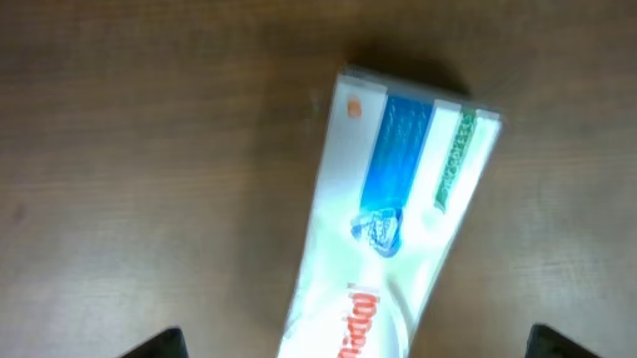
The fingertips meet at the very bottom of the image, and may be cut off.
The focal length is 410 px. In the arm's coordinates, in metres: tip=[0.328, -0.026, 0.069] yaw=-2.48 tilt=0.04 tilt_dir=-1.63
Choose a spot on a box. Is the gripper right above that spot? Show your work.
Box: at (411, 137)
Going straight down, the gripper lands at: (354, 247)
Gap right in the image ~ 0.017 m
Gap up in the image ~ 0.038 m
Image right, in the arm's axes = (cos(yaw), sin(yaw)) = (cos(-2.48), sin(-2.48)) = (-0.789, -0.614)
Image up, in the arm's axes = (-sin(yaw), cos(yaw)) = (0.614, -0.789)
Move = gap right * image right + gap up * image up = 0.017 * (-0.789, -0.614) + 0.038 * (0.614, -0.789) = (0.010, -0.040) m
New position = tip + move = (0.328, -0.026) + (0.010, -0.040) = (0.338, -0.066) m
Distance to move = sqrt(0.010**2 + (-0.040)**2) = 0.041 m
Lined up (within 0.02 m)? 0.041 >= 0.02, so no
